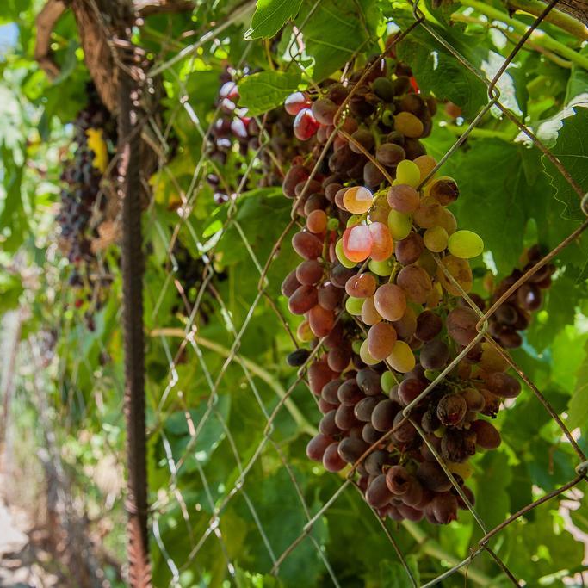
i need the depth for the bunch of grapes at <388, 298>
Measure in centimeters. approx. 51.2 centimeters
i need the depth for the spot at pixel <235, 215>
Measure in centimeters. approx. 69.9 centimeters
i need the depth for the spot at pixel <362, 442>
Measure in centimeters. approx. 57.1 centimeters
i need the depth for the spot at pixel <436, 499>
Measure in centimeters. approx. 55.1 centimeters
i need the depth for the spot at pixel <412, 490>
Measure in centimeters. approx. 54.5 centimeters
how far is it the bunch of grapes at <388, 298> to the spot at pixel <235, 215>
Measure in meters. approx. 0.216 meters
